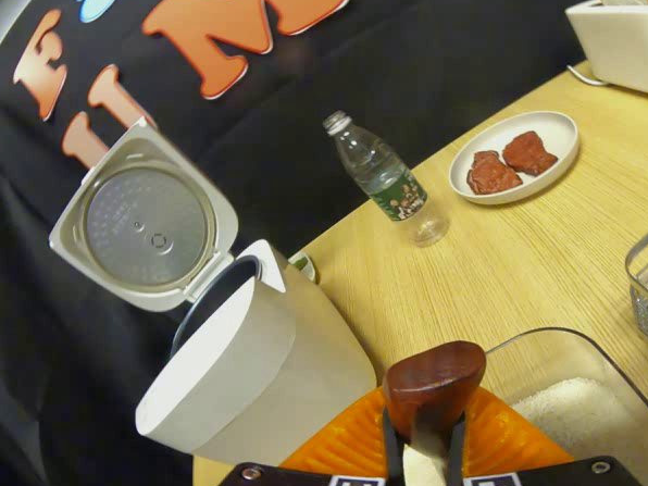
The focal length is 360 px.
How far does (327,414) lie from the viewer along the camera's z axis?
279mm

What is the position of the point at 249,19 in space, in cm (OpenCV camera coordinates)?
(-18.3, -48.0, 53.7)

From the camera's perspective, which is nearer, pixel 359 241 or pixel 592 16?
pixel 592 16

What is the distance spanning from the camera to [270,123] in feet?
2.219

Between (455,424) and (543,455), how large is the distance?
3.1 cm

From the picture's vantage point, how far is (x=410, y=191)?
0.411 m

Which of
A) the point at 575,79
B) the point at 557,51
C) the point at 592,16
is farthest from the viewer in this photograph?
the point at 557,51

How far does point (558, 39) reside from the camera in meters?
0.493

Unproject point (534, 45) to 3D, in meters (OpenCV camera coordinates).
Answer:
(0.408, -0.481, 0.514)

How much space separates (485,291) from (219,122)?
24.88 inches

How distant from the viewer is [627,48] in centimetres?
24.7

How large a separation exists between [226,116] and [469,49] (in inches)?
20.50

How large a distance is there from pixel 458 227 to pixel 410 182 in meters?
0.099

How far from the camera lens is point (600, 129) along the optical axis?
0.335 metres

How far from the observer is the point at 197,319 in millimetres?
462

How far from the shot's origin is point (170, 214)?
17.56 inches

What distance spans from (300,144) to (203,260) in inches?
14.17

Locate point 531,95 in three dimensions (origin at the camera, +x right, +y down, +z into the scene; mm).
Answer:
(396, -342, 542)

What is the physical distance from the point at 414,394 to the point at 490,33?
2.426ft

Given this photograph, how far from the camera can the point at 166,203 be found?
438mm

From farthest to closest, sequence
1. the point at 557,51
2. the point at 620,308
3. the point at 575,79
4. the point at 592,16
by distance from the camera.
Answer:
the point at 557,51 > the point at 575,79 > the point at 592,16 > the point at 620,308

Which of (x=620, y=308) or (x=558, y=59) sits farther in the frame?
(x=558, y=59)

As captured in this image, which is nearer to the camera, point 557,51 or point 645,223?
point 645,223
